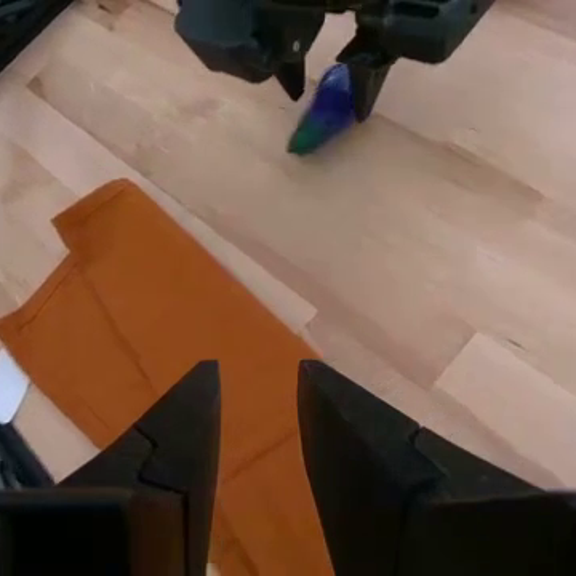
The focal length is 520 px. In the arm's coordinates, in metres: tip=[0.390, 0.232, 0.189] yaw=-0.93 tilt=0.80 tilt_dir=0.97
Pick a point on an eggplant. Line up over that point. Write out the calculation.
Eggplant: pixel (325, 100)
Spot straight below the gripper: (353, 456)
Gap right in the image ≈ 0.005 m (measured in the arm's xy plane; from this camera angle, the point appears left of the landing spot)
Gap up in the image ≈ 0.234 m
Image right, in the arm's axes = (cos(yaw), sin(yaw)) = (cos(-0.93), sin(-0.93)) = (0.598, -0.802)
Image up, in the arm's axes = (-sin(yaw), cos(yaw)) = (0.802, 0.598)
Move = gap right × image right + gap up × image up = 0.005 × (0.598, -0.802) + 0.234 × (0.802, 0.598) = (0.191, 0.136) m
Goal = tip + move = (0.390, 0.232) + (0.191, 0.136) = (0.581, 0.368) m
Distance to move = √(0.191² + 0.136²) = 0.234 m
Lined up to begin with (within 0.02 m)? 0.234 ≥ 0.02, so no
